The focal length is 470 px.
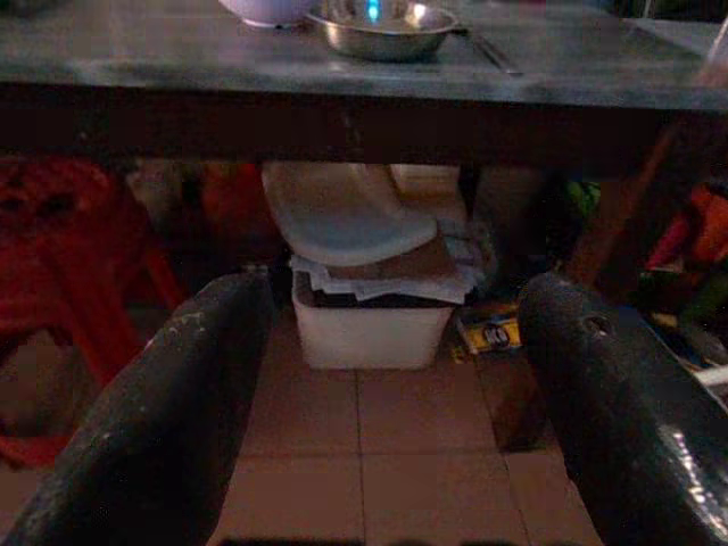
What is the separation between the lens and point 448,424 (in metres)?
0.944

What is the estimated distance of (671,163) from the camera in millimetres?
465

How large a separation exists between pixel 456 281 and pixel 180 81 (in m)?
0.614

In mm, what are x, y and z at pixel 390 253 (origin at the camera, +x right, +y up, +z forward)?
(42, 34, 857)

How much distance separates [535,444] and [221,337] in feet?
3.241

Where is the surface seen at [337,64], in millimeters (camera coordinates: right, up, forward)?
(-29, 198, 439)

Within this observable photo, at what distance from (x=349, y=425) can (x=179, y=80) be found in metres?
0.715

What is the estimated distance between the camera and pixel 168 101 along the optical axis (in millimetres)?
399

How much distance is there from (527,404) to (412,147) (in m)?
0.553

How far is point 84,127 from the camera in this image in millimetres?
412

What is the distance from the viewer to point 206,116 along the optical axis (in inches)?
16.14

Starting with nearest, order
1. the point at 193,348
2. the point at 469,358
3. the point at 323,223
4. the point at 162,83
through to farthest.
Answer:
the point at 193,348, the point at 162,83, the point at 323,223, the point at 469,358

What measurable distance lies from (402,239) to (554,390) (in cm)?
78.2

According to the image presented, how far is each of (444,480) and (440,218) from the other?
1.662 feet

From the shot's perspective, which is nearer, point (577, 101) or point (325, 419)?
point (577, 101)

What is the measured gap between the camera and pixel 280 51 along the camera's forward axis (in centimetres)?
45.7

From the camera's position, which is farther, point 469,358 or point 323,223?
point 469,358

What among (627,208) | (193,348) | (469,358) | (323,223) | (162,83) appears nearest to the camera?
(193,348)

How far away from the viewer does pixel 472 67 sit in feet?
1.453

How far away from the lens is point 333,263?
0.816 metres

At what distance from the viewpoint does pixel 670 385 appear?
0.062 m

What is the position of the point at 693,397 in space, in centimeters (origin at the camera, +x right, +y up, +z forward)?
(4.3, -1.7, 6.0)

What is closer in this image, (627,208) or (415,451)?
(627,208)
